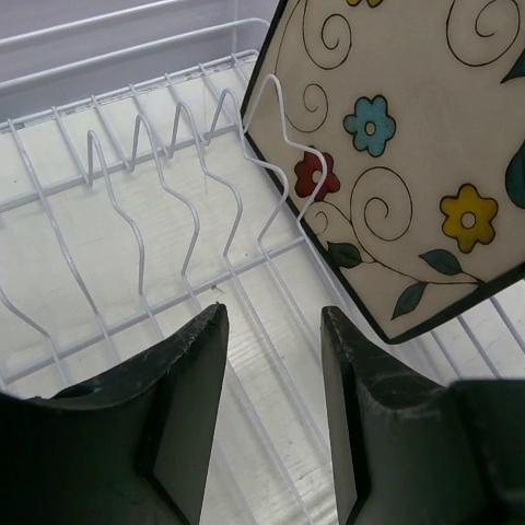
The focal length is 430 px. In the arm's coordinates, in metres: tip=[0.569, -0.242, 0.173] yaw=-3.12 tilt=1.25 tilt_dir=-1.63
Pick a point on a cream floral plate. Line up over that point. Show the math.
Cream floral plate: pixel (477, 128)
Spot straight below the gripper: (230, 369)
Gap right in the picture ~ 0.099 m
Gap up in the picture ~ 0.098 m
Picture right, in the arm's axes = (cos(yaw), sin(yaw)) = (cos(-3.12), sin(-3.12)) = (-1.000, -0.022)
Picture up, in the arm's axes = (-sin(yaw), cos(yaw)) = (0.022, -1.000)
Move = gap right * picture right + gap up * picture up = 0.099 * (-1.000, -0.022) + 0.098 * (0.022, -1.000) = (-0.097, -0.100) m
Target = tip + move = (0.569, -0.242) + (-0.097, -0.100) = (0.472, -0.342) m
Distance to move = sqrt((-0.097)**2 + (-0.100)**2) = 0.139 m
Lined up before the move (within 0.02 m)? 0.139 >= 0.02, so no
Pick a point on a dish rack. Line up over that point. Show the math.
Dish rack: pixel (119, 210)
Spot straight below the gripper: (230, 369)
Gap right in the picture ~ -0.085 m
Gap up in the picture ~ 0.106 m
Picture right, in the arm's axes = (cos(yaw), sin(yaw)) = (cos(-3.12), sin(-3.12)) = (-1.000, -0.022)
Picture up, in the arm's axes = (-sin(yaw), cos(yaw)) = (0.022, -1.000)
Move = gap right * picture right + gap up * picture up = -0.085 * (-1.000, -0.022) + 0.106 * (0.022, -1.000) = (0.087, -0.104) m
Target = tip + move = (0.569, -0.242) + (0.087, -0.104) = (0.656, -0.346) m
Distance to move = sqrt(0.087**2 + (-0.104)**2) = 0.136 m
Lined up before the move (within 0.02 m)? 0.136 >= 0.02, so no
